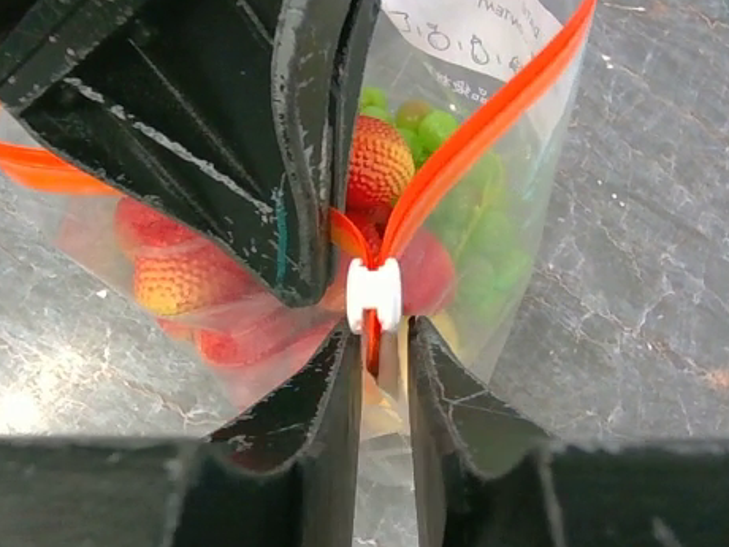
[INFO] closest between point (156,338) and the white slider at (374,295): the white slider at (374,295)
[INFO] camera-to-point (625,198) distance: 410 mm
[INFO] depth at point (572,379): 371 mm
